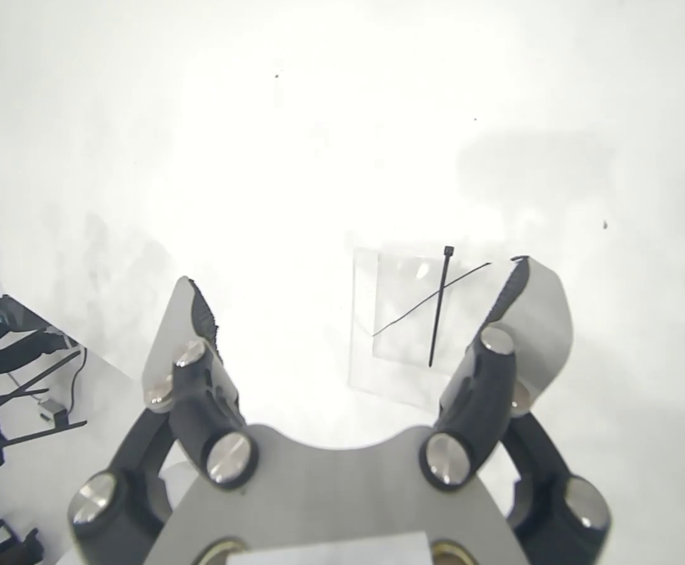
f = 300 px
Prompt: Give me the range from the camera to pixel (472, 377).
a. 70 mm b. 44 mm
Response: a

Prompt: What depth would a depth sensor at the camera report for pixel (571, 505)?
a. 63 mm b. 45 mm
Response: a

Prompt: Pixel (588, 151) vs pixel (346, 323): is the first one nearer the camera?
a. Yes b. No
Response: a

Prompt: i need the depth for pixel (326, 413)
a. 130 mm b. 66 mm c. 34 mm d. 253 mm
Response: d

